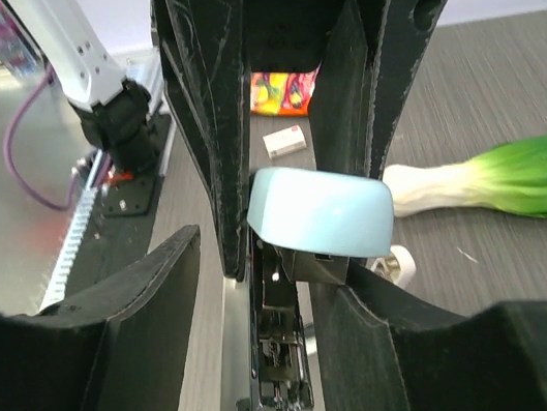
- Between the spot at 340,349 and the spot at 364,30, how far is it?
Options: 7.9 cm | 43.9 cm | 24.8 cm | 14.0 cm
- 7.9 cm
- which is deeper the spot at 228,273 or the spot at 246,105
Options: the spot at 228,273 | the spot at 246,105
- the spot at 228,273
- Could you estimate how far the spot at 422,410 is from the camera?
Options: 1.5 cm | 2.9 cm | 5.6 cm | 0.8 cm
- 5.6 cm
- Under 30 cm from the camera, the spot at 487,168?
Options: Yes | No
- No
